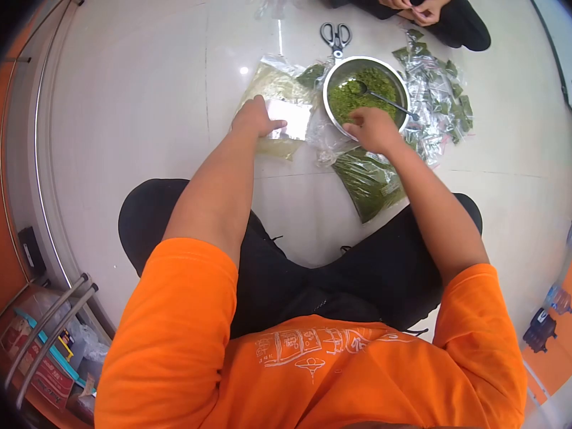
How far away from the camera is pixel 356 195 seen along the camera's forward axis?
571 millimetres

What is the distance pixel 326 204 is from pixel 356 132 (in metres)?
0.269

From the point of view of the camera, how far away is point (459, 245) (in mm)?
242

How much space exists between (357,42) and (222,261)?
2.141ft

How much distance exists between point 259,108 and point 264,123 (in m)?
0.042

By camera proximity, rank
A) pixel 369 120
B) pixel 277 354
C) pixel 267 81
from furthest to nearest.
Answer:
pixel 267 81 > pixel 369 120 > pixel 277 354

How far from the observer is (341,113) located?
0.494 meters

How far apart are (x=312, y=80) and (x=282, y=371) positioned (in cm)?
59.2

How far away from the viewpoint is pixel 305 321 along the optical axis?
32.4cm

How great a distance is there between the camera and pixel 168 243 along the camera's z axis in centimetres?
18.2

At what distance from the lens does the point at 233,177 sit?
0.903 ft

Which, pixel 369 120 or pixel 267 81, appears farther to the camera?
pixel 267 81

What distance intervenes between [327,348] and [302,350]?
2.9 cm

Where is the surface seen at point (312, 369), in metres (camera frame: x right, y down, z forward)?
(0.023, 0.148, 0.172)

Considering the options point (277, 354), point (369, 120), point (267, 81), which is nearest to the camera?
point (277, 354)

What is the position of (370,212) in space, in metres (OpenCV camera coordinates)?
(0.237, -0.008, 0.591)

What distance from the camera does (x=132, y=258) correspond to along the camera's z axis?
0.285 m

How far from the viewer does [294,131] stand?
533 millimetres

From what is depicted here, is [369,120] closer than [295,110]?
Yes

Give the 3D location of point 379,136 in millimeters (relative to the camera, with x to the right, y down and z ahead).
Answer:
(151, -130, 325)

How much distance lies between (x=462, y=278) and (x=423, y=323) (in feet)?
0.708

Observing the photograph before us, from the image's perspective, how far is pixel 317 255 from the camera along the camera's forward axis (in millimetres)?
661
